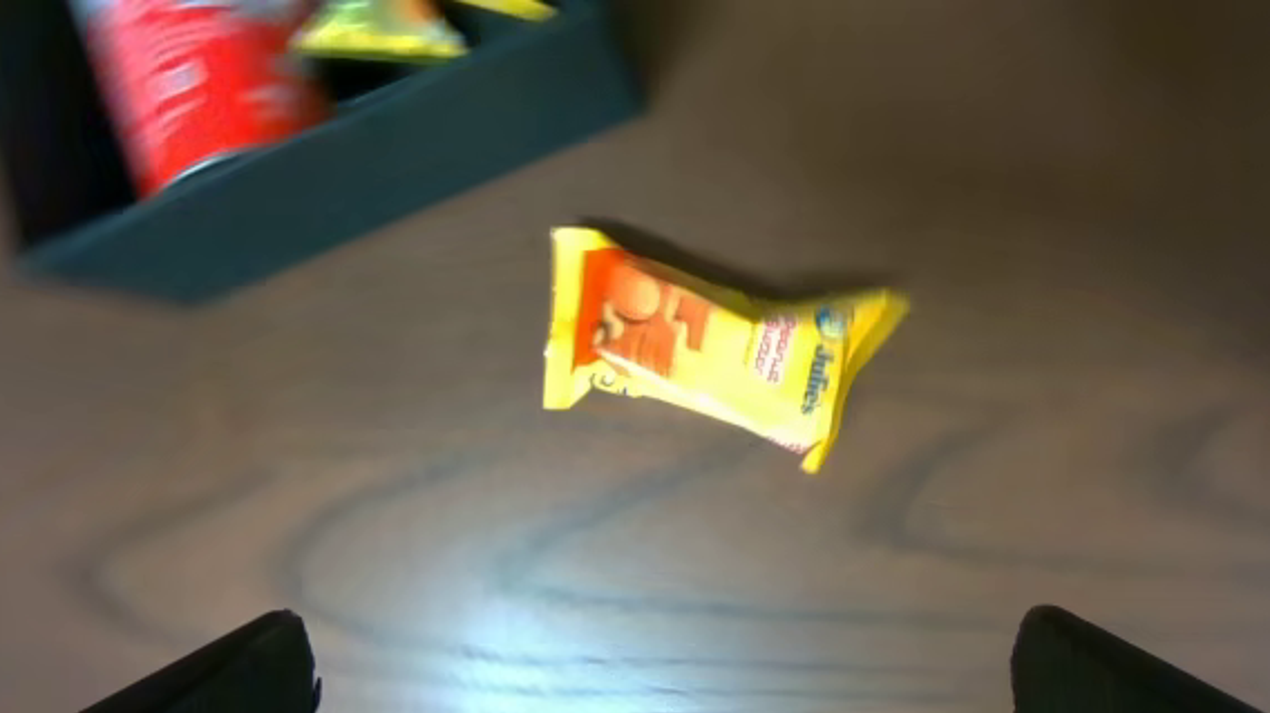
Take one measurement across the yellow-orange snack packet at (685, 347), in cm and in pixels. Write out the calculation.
True span ≈ 10.6 cm
Opposite edges: (551, 320), (851, 382)
Span in the image = √((851 - 551)² + (382 - 320)²) = 306 px
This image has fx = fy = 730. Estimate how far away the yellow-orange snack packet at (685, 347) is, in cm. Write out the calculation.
Distance from the camera = focal length · true span / span in the image = 730 · 10.6 / 306 = 25.3 cm
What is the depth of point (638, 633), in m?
0.27
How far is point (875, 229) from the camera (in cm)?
26.0
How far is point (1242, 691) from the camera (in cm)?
23.9
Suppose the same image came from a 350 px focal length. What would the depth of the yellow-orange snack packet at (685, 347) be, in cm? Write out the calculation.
Distance from the camera = focal length · true span / span in the image = 350 · 10.6 / 306 = 12.1 cm
